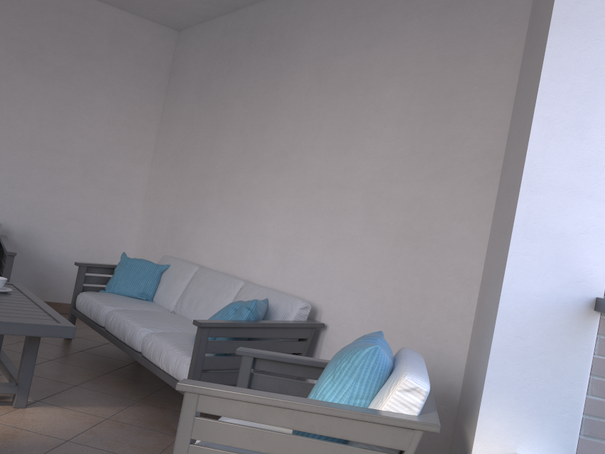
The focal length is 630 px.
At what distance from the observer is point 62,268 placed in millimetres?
5838

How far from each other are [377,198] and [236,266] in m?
1.49

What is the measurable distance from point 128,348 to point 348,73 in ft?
7.16

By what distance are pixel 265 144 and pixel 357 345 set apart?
2.68m

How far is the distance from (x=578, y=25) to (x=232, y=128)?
314 cm

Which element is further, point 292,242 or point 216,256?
point 216,256

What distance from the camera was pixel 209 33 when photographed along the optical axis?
568cm

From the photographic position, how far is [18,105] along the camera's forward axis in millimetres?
5487

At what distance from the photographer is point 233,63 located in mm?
5195

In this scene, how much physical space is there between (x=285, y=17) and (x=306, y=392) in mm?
3013

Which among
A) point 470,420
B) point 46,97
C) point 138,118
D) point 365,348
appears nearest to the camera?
point 365,348

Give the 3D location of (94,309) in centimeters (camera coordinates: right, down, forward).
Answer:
(-147, 58, 448)

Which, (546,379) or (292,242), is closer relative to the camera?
(546,379)

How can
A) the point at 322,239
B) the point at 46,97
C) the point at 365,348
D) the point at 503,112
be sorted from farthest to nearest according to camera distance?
the point at 46,97
the point at 322,239
the point at 503,112
the point at 365,348

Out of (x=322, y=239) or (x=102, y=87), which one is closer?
(x=322, y=239)

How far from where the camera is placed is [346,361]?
2071 mm

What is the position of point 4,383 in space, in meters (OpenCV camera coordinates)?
(-1.49, 0.78, 3.18)

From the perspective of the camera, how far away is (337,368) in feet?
6.85

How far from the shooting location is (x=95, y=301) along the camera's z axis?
4.53 metres

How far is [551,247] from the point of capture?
228 cm

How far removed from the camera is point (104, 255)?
6056 millimetres

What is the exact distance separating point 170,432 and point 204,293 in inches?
49.7

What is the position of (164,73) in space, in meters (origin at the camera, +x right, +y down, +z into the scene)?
(-1.37, -1.52, 6.22)
